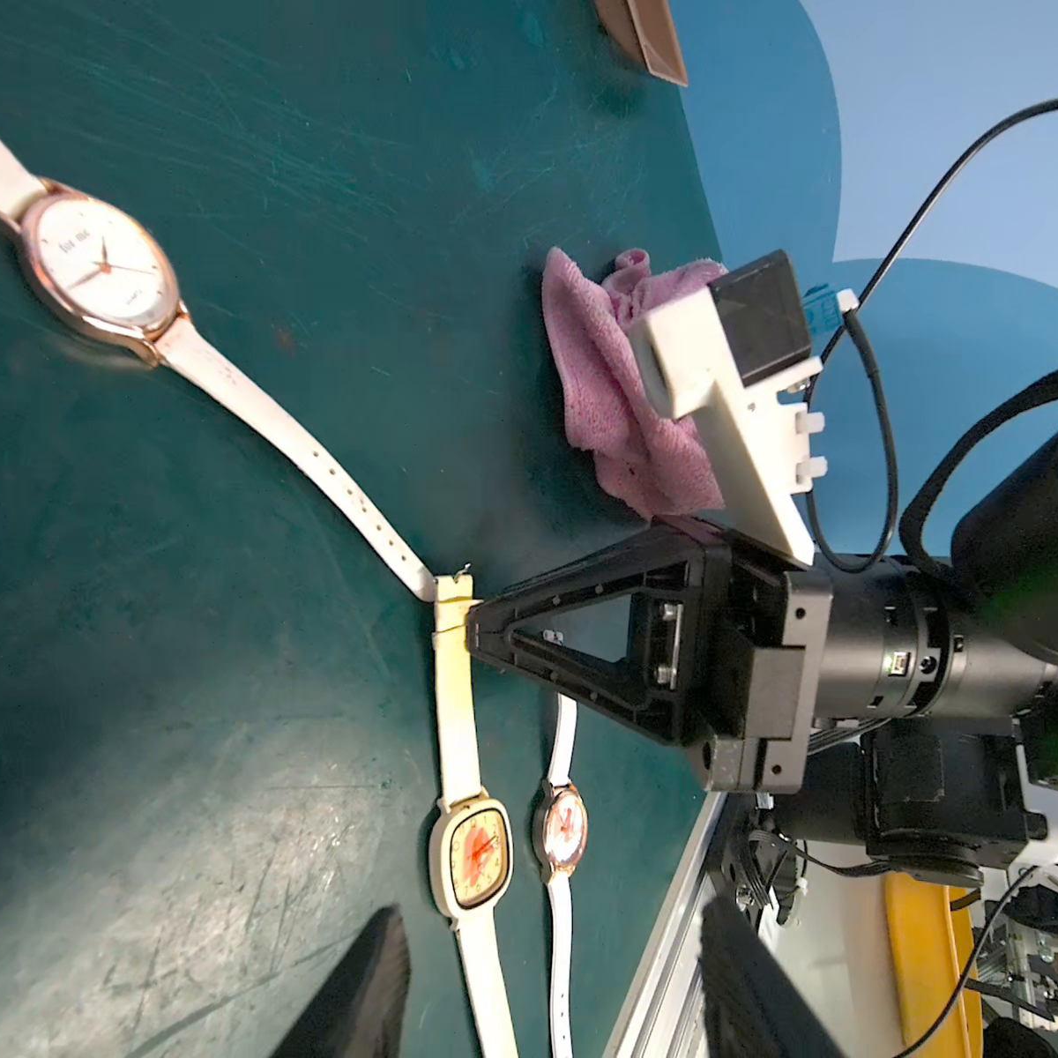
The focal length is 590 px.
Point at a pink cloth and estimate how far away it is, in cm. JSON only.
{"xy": [651, 460], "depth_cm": 28.9}
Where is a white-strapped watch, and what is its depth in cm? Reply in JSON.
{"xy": [93, 262], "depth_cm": 13.1}
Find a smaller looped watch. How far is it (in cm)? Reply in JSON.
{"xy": [558, 824], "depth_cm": 23.8}
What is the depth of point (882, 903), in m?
0.677
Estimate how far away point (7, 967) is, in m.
0.113
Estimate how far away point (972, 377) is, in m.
0.513
